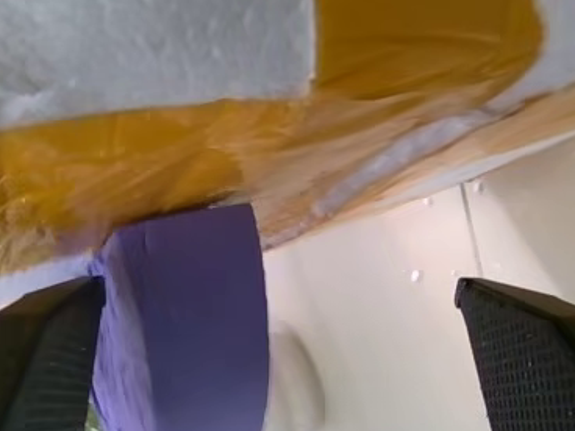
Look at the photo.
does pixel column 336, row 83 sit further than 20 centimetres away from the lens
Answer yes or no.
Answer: no
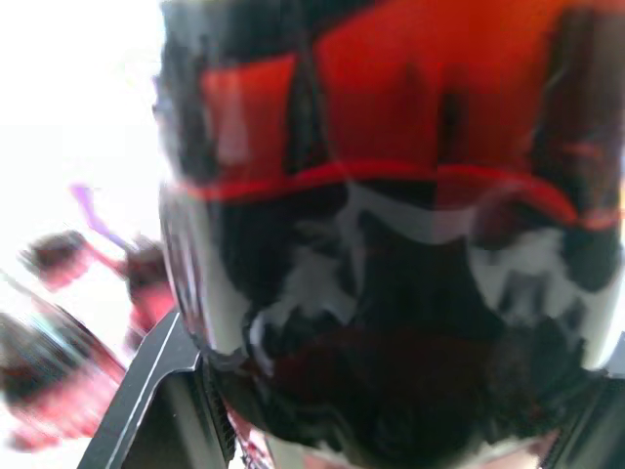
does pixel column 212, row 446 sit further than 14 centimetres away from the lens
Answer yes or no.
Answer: no
